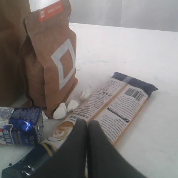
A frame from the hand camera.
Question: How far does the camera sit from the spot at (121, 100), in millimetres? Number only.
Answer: 361

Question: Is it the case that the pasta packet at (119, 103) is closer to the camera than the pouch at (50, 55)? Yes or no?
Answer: no

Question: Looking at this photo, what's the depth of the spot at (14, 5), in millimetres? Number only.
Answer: 310

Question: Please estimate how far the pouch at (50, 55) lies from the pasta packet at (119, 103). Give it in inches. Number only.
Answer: 5.9

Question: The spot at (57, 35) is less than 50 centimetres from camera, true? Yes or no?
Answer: yes

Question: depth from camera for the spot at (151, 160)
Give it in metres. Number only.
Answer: 0.294

